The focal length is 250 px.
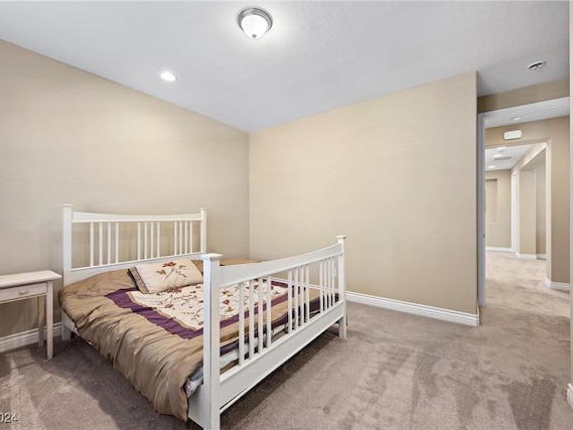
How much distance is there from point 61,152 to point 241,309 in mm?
2390

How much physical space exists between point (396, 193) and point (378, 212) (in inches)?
12.0

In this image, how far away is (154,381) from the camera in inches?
48.6

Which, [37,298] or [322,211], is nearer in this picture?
[37,298]

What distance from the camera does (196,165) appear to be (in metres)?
3.55

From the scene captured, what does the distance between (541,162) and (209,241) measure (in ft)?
24.3

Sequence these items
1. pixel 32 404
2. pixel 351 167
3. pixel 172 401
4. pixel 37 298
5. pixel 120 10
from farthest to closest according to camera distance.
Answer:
1. pixel 351 167
2. pixel 37 298
3. pixel 120 10
4. pixel 32 404
5. pixel 172 401

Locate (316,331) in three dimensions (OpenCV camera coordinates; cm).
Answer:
(24, 92, 201)

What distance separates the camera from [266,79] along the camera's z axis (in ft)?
8.90

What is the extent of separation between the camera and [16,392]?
5.14ft

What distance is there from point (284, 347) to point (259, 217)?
2783 mm

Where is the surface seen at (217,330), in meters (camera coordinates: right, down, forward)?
(-0.33, 0.54, 1.19)

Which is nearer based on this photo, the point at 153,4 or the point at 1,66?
the point at 153,4

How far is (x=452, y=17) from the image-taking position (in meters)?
1.87

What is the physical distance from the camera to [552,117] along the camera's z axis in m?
3.68

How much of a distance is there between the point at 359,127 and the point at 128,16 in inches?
100

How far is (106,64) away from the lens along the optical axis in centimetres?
240

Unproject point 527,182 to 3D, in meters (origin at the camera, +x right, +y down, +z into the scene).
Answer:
(6.34, -0.85, 6.81)

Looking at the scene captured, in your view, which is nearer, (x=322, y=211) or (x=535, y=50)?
(x=535, y=50)

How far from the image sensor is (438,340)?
2260mm

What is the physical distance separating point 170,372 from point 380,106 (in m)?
3.27

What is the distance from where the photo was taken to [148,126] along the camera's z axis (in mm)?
3007

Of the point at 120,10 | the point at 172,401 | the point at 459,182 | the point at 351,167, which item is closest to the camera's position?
the point at 172,401
